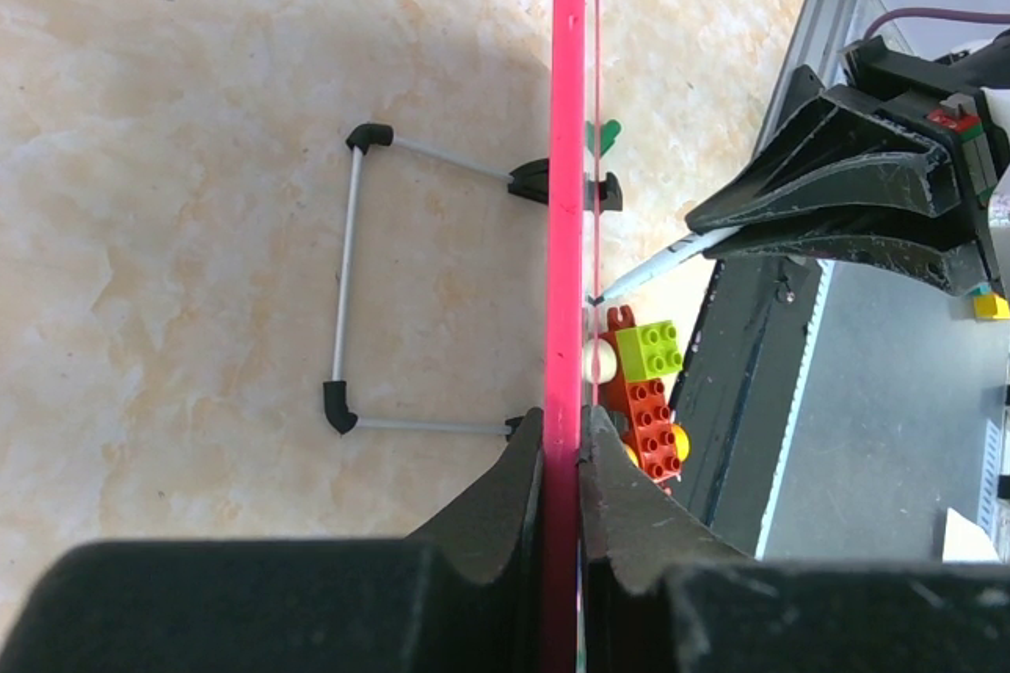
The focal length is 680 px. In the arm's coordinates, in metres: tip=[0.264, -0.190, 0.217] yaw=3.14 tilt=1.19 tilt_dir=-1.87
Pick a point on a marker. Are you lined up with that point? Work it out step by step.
Marker: at (693, 242)
Going straight down, the gripper lands at: (306, 456)
Offset right in the picture ≈ 0.133 m
Offset up in the picture ≈ 0.097 m
Picture right, in the arm's axes = (cos(yaw), sin(yaw)) = (cos(3.14), sin(3.14)) = (-1.000, 0.002)
Picture up, in the arm's axes = (-sin(yaw), cos(yaw)) = (-0.002, -1.000)
Move = offset right * picture right + offset up * picture up = 0.133 * (-1.000, 0.002) + 0.097 * (-0.002, -1.000) = (-0.133, -0.097) m
New position = tip + move = (0.264, -0.190) + (-0.133, -0.097) = (0.131, -0.287) m
Length of the move = sqrt((-0.133)^2 + (-0.097)^2) = 0.165 m
Lined up (within 0.02 m)? 0.165 >= 0.02, so no
